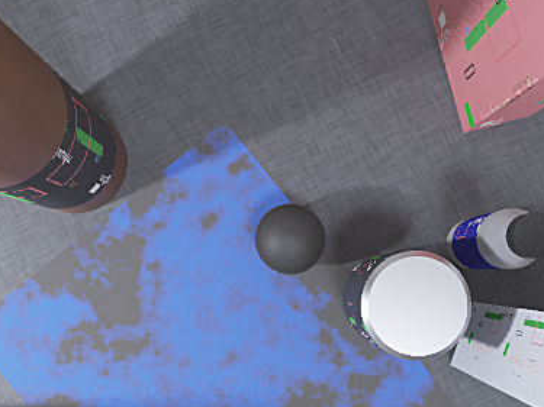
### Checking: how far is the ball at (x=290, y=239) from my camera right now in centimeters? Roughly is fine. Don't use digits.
forty-six centimetres

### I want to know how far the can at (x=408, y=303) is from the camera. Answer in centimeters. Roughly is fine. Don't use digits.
forty centimetres

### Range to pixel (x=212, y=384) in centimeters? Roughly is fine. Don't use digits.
fifty centimetres

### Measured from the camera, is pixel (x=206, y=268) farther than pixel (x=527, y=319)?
yes

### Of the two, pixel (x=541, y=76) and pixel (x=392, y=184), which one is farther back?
pixel (x=392, y=184)

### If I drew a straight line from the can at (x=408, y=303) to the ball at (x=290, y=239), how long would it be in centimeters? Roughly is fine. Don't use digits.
ten centimetres

